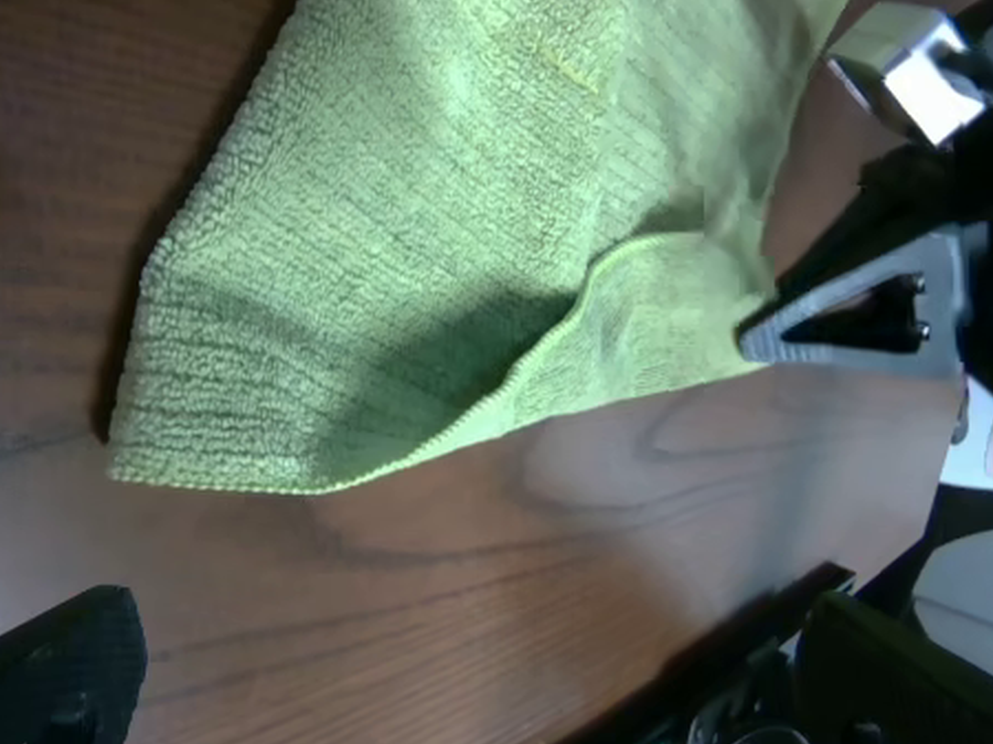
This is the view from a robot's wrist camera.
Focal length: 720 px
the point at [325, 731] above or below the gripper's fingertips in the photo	below
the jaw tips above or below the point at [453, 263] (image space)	below
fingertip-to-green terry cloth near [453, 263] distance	150 millimeters
